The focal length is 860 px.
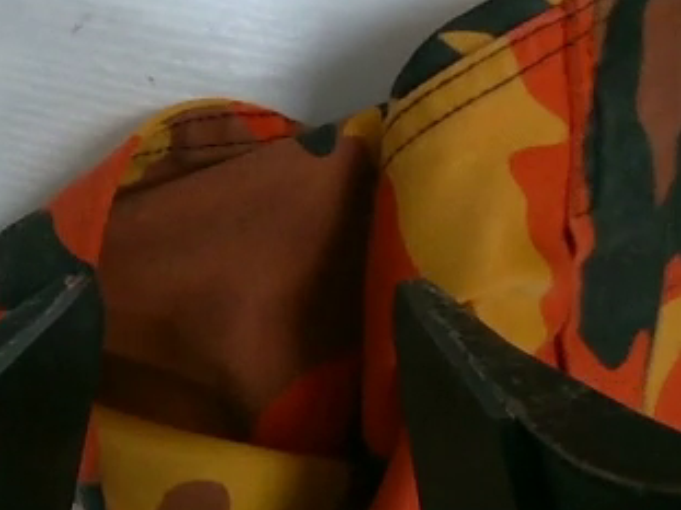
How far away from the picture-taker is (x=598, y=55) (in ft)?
0.613

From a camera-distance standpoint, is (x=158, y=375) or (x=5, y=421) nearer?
(x=5, y=421)

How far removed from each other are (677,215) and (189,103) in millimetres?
135

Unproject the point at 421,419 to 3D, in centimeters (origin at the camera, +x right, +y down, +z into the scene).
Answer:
(1.2, 2.4, 12.9)

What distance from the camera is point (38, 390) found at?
0.363 ft

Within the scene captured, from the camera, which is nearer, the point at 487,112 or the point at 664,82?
the point at 487,112

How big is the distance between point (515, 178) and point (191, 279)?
0.073 m

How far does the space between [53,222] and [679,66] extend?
15.3 cm

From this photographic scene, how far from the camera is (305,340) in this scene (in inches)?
7.93

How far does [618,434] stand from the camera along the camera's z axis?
82 mm

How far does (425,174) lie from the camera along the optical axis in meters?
0.175

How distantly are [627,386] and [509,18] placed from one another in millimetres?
106

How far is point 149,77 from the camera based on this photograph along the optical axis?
7.20 inches

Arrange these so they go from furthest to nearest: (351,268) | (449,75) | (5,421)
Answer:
(351,268)
(449,75)
(5,421)

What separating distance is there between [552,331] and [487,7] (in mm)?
73

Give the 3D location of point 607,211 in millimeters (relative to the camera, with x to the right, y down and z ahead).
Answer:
(62, -10, 203)

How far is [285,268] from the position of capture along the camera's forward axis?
0.196m

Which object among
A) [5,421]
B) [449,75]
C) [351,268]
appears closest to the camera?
[5,421]

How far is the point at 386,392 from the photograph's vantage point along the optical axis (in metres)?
0.185

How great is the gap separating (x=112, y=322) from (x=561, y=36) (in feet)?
0.374

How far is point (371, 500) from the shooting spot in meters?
0.197

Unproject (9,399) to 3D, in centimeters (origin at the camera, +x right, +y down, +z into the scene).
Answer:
(-3.9, 1.7, 10.0)
